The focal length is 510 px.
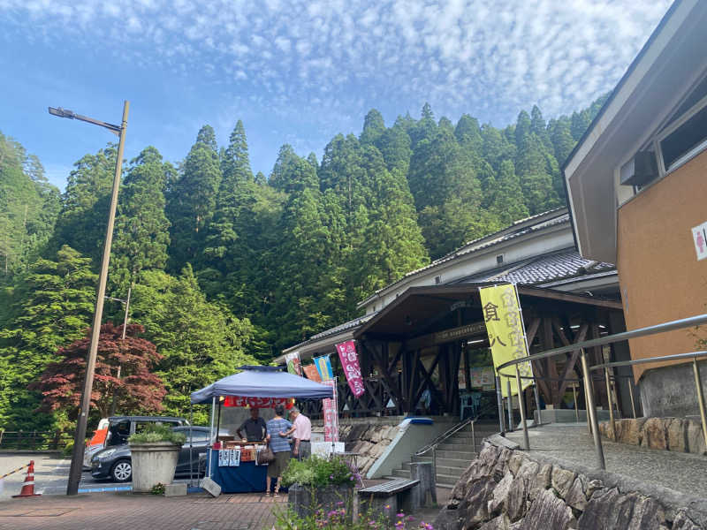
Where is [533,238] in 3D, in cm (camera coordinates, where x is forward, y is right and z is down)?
(1995, 706, -106)

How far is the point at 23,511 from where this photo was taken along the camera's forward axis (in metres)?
8.15

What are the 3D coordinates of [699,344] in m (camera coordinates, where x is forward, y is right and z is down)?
(5.02, 3.42, 0.78)

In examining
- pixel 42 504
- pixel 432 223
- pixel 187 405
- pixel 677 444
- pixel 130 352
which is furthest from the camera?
pixel 432 223

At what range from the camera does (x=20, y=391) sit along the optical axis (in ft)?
106

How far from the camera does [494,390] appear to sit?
16.1 metres

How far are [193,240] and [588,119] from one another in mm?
40503

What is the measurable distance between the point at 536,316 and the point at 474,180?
35.9 metres

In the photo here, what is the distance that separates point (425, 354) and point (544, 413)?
30.2ft

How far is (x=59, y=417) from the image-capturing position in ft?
93.8

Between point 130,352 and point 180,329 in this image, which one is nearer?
point 130,352

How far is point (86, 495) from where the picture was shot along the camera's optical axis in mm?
10336

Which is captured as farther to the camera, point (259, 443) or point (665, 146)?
point (259, 443)

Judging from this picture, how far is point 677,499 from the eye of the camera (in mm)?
2572

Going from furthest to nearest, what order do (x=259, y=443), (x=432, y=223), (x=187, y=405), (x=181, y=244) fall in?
(x=181, y=244) → (x=432, y=223) → (x=187, y=405) → (x=259, y=443)

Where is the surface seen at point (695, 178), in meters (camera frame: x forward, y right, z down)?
(5.48, 3.69, -0.93)

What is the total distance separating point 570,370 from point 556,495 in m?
7.12

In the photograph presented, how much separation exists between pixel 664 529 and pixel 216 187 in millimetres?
57068

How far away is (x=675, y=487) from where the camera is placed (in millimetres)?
2814

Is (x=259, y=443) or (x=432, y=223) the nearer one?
(x=259, y=443)

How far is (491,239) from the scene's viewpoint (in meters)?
24.6

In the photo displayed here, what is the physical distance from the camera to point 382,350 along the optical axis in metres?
16.3

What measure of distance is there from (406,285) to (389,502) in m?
19.9
